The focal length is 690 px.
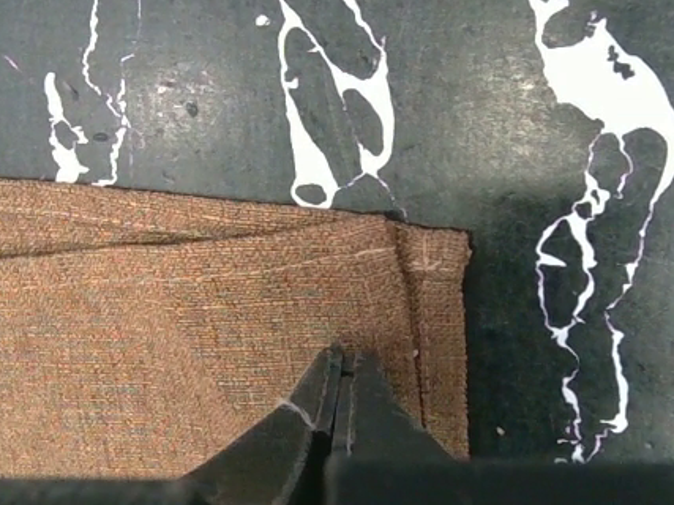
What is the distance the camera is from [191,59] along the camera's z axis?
15.5cm

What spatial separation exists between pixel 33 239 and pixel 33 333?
0.026 m

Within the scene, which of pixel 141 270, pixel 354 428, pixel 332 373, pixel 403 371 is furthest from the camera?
pixel 141 270

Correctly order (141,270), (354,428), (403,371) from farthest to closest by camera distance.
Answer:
1. (141,270)
2. (403,371)
3. (354,428)

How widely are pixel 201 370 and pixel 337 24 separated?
0.088 meters

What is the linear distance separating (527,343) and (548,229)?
0.080 ft

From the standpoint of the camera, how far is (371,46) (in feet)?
0.456

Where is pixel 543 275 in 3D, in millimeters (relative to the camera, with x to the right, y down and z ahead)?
(42, 5, 135)

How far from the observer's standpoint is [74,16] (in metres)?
0.164

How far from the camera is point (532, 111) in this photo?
13.0 centimetres

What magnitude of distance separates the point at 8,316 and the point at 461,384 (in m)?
0.125

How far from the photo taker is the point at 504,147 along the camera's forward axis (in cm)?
13.3

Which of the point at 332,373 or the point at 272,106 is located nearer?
the point at 332,373

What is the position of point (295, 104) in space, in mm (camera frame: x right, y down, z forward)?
(-8, -31, 148)

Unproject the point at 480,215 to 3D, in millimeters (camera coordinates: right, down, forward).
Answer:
(29, -7, 138)

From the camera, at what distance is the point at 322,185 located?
5.89 inches

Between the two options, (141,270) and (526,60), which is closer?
(526,60)

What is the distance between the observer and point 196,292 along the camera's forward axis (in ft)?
0.542

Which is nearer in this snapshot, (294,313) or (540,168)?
(540,168)

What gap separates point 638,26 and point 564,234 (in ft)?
0.130

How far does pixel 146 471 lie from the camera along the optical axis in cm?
18.5

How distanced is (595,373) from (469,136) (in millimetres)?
54

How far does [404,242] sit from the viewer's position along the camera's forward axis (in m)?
0.144
